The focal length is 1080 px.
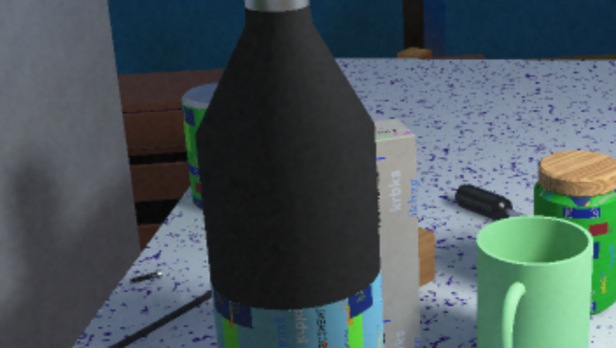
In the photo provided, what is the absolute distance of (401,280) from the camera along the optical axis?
732 millimetres

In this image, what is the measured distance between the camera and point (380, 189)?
0.70 m

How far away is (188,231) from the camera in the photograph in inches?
39.62

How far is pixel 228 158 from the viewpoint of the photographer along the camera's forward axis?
1.673 feet

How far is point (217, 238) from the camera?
536 millimetres

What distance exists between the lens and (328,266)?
52.5 centimetres

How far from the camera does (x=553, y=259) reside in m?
0.76

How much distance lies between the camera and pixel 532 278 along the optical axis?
0.69 meters

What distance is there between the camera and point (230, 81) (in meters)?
0.52

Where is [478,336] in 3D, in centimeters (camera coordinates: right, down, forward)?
(11.8, 11.3, 74.1)
